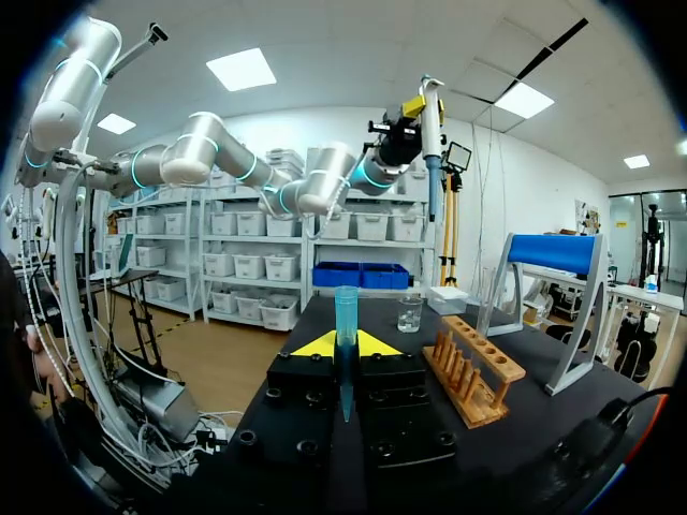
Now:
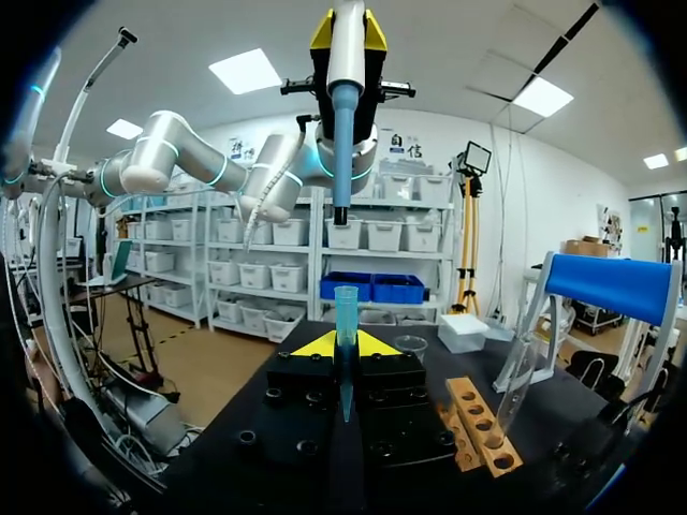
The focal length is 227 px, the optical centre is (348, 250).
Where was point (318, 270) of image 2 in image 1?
[310, 260]
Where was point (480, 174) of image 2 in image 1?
[460, 171]
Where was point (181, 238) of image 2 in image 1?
[175, 232]
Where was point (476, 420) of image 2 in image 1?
[465, 333]
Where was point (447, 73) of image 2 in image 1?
[433, 77]
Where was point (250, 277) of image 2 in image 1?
[245, 268]
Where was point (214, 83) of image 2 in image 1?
[210, 79]
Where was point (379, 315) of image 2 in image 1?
[367, 300]
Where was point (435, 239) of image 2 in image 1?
[418, 230]
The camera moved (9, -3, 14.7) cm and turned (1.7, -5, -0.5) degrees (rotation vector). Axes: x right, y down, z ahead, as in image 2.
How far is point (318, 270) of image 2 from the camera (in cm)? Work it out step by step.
Match in image 1: (310, 260)
Lens distortion: small
Without the rotation = (310, 260) rotated by (-1.7, 5, 0.5) degrees = (330, 266)
Shift in x = 330 − 318 = 12 px
Pixels from centre = 330 − 348 = -18 px
Depth = (focal length × move right − pixels from centre × move ahead) ÷ shift = (227 × 9 − (-18) × 14.7) ÷ 12 = (2043 − (-264.6)) ÷ 12 = 2307.6 ÷ 12 = 192.3 cm
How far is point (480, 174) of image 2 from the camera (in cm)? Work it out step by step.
Match in image 1: (460, 171)
Lens distortion: too large to triangulate
Estimated depth ≈ 158.9 cm
